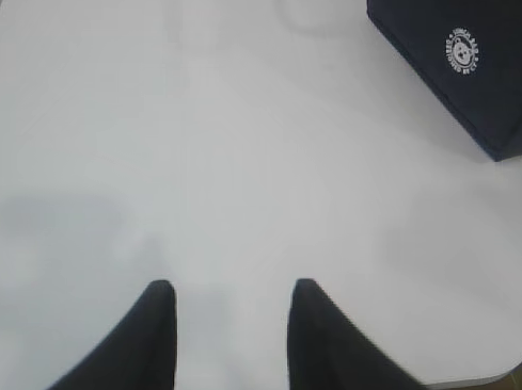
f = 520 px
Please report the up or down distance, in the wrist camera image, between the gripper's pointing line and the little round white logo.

Go 0.8 inches up.

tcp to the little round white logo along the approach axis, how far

Something like 12.1 inches.

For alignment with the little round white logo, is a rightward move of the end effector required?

Yes.

